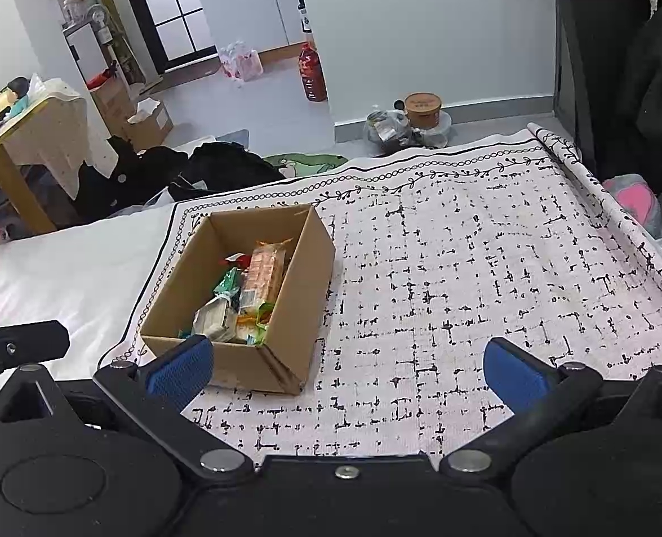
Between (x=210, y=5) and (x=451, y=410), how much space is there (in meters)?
2.677

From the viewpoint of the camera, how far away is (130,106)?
1947mm

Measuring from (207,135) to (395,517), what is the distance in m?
2.114

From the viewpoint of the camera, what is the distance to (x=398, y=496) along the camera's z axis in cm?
5.2

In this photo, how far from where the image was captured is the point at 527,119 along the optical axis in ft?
4.761

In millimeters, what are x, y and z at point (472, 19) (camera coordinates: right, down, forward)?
(496, -870, 1227)

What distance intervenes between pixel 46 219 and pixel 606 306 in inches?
53.57

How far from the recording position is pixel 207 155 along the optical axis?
1304 mm

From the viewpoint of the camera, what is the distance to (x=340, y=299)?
1.641ft

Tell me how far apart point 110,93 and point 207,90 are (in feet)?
2.545

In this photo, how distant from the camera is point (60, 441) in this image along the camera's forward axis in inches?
2.14

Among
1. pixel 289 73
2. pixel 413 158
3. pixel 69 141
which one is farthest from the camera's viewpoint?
pixel 289 73

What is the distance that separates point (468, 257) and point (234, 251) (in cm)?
30.4

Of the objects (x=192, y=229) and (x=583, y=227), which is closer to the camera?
(x=583, y=227)

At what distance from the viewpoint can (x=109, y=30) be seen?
2.423 m

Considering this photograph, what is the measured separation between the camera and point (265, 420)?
1.332 feet

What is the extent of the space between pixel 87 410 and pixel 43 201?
1.877m

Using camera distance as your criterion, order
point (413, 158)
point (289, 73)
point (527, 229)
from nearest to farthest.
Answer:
point (527, 229)
point (413, 158)
point (289, 73)

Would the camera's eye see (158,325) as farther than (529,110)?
No

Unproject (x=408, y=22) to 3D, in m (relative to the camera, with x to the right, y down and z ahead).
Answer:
(0.264, -0.851, 1.265)

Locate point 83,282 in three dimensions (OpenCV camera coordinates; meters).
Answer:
(-0.434, 0.032, 0.647)

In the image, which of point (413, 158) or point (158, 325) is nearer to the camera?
point (158, 325)

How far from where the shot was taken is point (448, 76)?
140.7 centimetres
